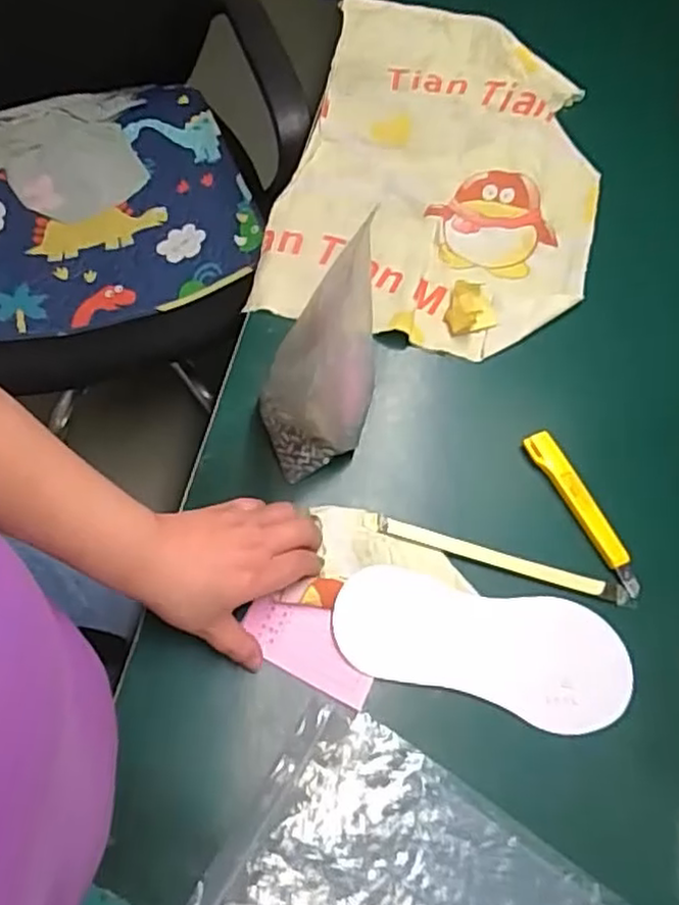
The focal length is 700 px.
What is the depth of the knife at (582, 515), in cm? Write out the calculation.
Edges: (533, 433), (637, 597)
Physical span across the view ≈ 14.6 cm
Apparent span = sqrt((637 - 533)^2 + (597 - 433)^2) = 194 px
Depth = focal length * physical span / apparent span = 700 * 14.6 / 194 = 52.7 cm
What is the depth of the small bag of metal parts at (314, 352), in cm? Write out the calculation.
Edges: (372, 215), (286, 478)
Physical span across the view ≈ 20.1 cm
Apparent span = sqrt((372 - 286)^2 + (478 - 215)^2) = 277 px
Depth = focal length * physical span / apparent span = 700 * 20.1 / 277 = 50.8 cm
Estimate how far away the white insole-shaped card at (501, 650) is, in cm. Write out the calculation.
Edges: (336, 599), (633, 692)
Physical span across the view ≈ 21.4 cm
Apparent span = sqrt((633 - 336)^2 + (692 - 599)^2) = 311 px
Depth = focal length * physical span / apparent span = 700 * 21.4 / 311 = 48.2 cm
